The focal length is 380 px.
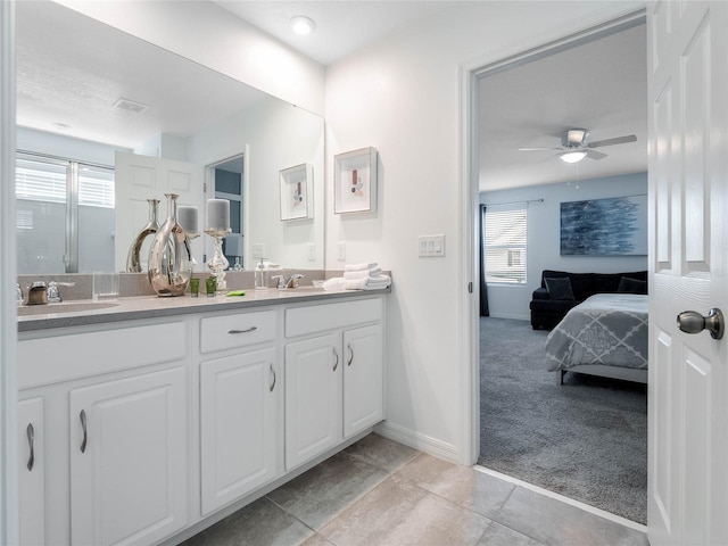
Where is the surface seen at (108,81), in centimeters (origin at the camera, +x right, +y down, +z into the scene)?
(-114, -86, 169)

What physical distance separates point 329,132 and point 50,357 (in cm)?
201

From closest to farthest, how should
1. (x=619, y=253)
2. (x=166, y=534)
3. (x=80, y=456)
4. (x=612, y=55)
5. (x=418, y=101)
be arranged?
(x=80, y=456) < (x=166, y=534) < (x=418, y=101) < (x=612, y=55) < (x=619, y=253)

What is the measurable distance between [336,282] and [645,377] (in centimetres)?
250

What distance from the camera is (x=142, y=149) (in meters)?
1.76

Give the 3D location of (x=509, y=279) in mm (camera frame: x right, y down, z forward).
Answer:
(2634, 114, 6844)

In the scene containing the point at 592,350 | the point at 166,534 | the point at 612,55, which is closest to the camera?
the point at 166,534

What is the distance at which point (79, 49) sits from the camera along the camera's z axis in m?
1.58

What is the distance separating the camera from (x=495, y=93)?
3.09m

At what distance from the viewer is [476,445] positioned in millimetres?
1939

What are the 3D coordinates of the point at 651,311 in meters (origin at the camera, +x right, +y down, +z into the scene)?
(1.05, 0.14, 1.37)

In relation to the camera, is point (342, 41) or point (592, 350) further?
point (592, 350)

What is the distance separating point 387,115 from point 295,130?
602 mm

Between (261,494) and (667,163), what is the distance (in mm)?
1934

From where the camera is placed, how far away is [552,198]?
20.7ft

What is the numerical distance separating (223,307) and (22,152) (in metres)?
0.98

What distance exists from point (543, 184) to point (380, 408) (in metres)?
5.58

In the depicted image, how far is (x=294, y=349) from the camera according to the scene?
1669 mm

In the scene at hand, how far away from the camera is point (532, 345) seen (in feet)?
15.5

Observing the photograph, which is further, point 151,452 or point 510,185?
point 510,185

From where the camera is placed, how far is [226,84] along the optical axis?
205 cm

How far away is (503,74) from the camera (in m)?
2.77

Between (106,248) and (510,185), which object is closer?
(106,248)
